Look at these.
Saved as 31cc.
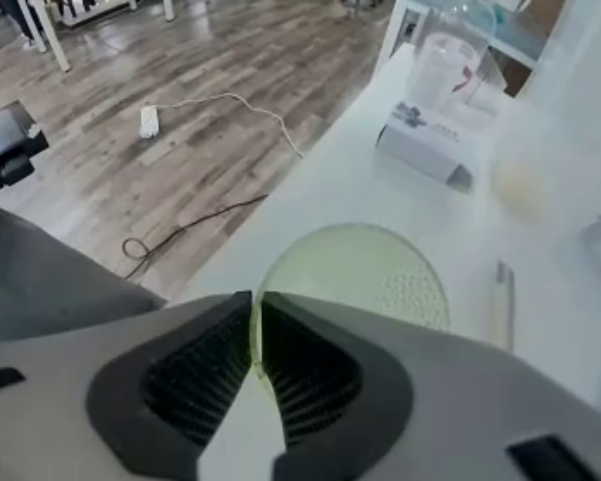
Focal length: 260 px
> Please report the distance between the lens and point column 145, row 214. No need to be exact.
100 cm from the camera.
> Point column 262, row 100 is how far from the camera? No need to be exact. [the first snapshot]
I'd estimate 137 cm.
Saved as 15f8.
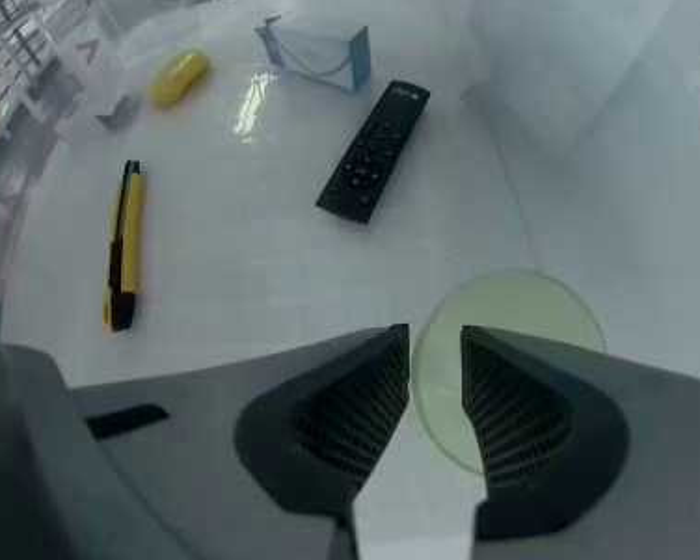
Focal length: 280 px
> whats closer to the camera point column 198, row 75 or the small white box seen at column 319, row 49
It's the small white box seen at column 319, row 49.
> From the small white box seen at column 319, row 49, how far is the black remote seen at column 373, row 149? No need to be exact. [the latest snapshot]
roughly 12 cm
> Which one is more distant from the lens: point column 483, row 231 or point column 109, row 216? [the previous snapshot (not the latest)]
Point column 109, row 216 is more distant.
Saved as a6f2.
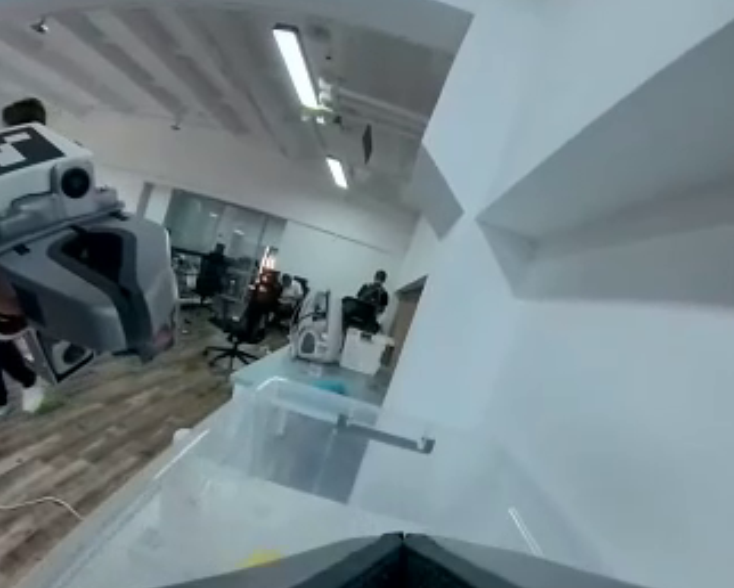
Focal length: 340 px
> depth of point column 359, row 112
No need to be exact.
Around 303 cm.
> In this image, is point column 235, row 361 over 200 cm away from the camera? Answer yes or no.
Yes.
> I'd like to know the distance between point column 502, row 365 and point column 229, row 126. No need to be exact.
Around 601 cm.
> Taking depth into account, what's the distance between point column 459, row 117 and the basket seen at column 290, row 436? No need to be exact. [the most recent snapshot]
approx 79 cm
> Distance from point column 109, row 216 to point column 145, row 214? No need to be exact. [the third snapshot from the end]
Roughly 18 cm in a straight line.
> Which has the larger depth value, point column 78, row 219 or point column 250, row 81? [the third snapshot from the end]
Point column 250, row 81 is the more distant one.
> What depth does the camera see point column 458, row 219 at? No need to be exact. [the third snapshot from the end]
Its depth is about 26 cm.
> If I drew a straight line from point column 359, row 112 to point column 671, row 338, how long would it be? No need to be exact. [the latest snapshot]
That's roughly 324 cm.
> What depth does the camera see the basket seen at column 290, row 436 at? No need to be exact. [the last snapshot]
Roughly 52 cm from the viewpoint.
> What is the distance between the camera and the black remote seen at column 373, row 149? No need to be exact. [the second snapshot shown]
It's roughly 21 cm from the lens.
